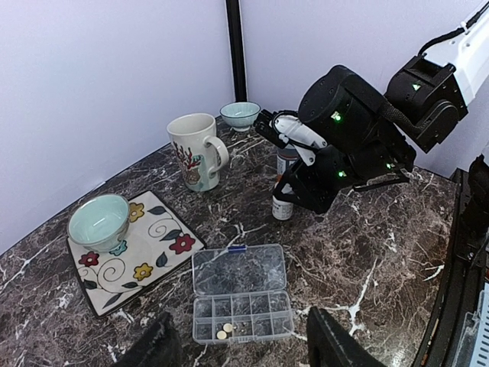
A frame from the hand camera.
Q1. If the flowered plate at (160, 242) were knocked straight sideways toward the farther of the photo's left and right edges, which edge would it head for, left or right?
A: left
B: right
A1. B

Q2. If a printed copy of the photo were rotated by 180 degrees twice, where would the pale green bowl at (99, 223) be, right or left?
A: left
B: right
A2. A

